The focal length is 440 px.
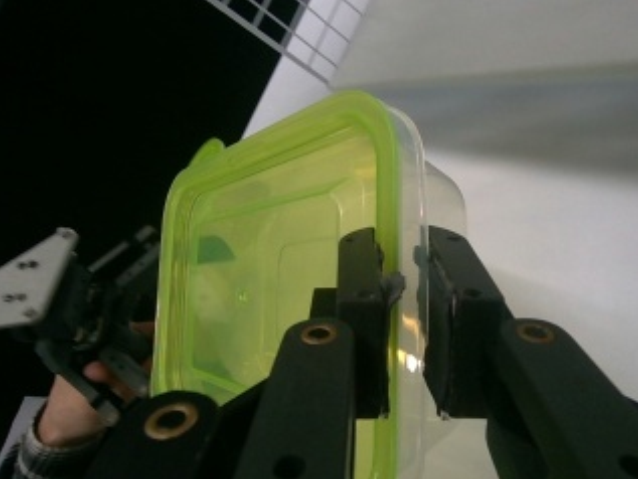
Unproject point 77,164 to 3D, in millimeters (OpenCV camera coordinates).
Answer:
(-559, -176, 1075)

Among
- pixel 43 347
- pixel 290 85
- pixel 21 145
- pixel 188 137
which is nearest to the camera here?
pixel 43 347

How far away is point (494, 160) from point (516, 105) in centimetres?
3.0

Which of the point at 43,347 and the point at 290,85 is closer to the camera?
the point at 43,347

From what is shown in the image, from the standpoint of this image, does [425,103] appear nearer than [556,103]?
No

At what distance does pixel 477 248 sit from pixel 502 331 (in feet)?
0.459

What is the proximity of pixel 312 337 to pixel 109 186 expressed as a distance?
1.171 metres

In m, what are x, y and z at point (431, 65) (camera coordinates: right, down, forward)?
(0.068, -0.105, 0.257)

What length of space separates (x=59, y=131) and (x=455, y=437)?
44.13 inches

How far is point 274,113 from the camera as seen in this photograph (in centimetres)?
48.9

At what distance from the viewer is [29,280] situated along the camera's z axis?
27.9 cm

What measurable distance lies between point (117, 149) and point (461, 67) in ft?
3.404

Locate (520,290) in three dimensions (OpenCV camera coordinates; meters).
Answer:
(0.085, 0.022, 0.177)

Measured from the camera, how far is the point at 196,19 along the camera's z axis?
108.1 centimetres

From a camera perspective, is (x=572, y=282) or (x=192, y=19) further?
(x=192, y=19)

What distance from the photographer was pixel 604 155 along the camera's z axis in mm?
166

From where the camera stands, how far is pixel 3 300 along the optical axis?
0.881 feet

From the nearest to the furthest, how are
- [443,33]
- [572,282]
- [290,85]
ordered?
[572,282], [443,33], [290,85]

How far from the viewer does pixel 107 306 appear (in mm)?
322

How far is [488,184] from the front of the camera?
21.0 cm

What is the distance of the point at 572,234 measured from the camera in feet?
0.545

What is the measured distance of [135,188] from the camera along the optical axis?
3.762 ft

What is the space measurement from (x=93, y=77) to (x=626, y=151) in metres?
1.123
